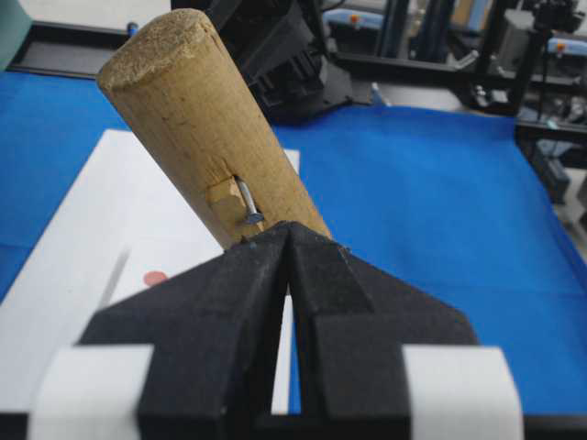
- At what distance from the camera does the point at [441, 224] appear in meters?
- 0.615 m.
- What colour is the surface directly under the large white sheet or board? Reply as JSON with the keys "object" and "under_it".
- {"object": "white sheet or board", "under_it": "blue surface"}
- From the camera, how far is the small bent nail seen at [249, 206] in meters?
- 0.192 m.
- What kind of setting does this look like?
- It looks like a work table with a blue covering and dark equipment at the back.
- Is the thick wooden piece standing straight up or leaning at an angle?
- It is leaning at an angle.
